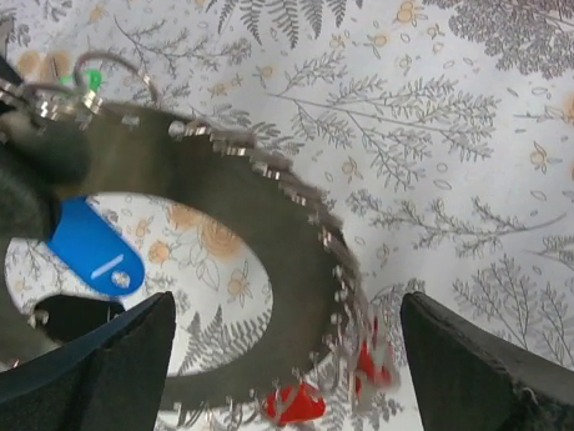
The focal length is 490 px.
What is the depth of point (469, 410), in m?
0.10
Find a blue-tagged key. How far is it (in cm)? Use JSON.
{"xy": [94, 255], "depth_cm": 14.3}
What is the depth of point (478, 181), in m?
0.30
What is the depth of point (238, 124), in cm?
37.6
